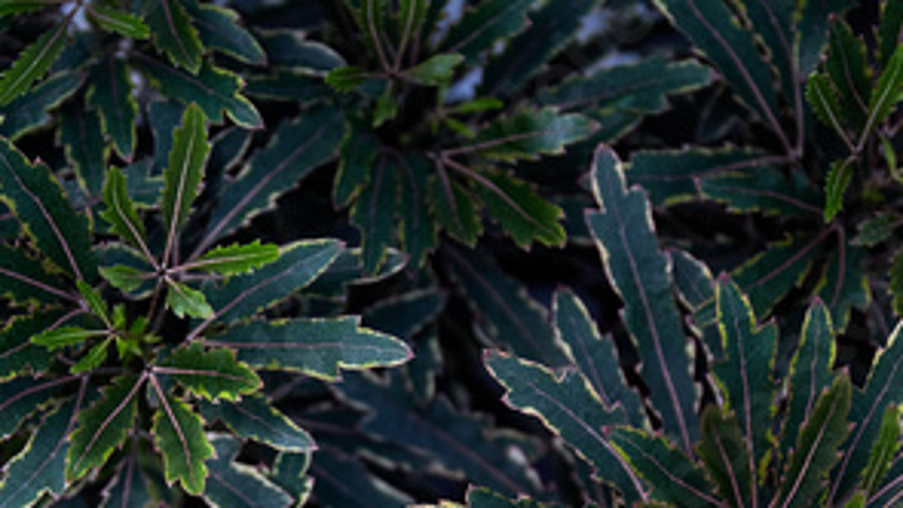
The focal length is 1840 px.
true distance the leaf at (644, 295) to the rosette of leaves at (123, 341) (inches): 9.0
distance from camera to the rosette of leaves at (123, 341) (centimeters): 76.5
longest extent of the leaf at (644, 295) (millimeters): 136
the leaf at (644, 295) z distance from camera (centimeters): 79.9
